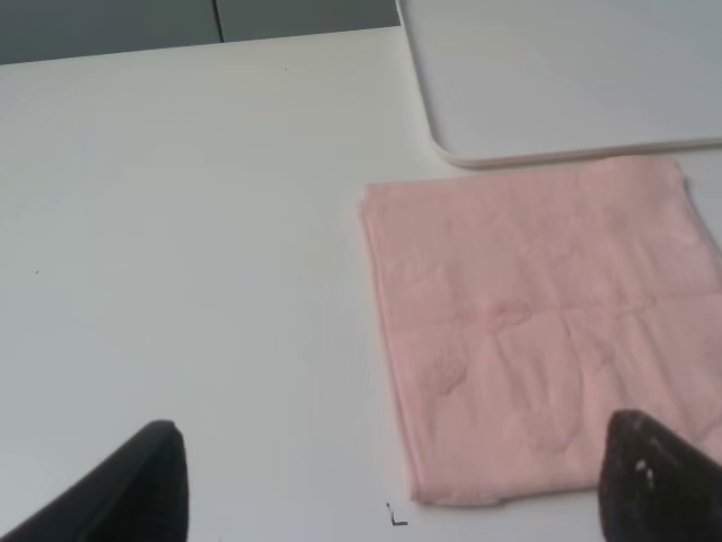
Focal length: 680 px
I need to know which is nearer the camera, the point at (557, 53) or the point at (643, 478). the point at (643, 478)
What's the distance to the point at (17, 387) from the camera position? Round it. 17 inches
What's the camera depth reading for the point at (229, 449)? Round it. 15 inches
Compare the point at (346, 431) with the point at (285, 159): which one is closer to the camera? the point at (346, 431)
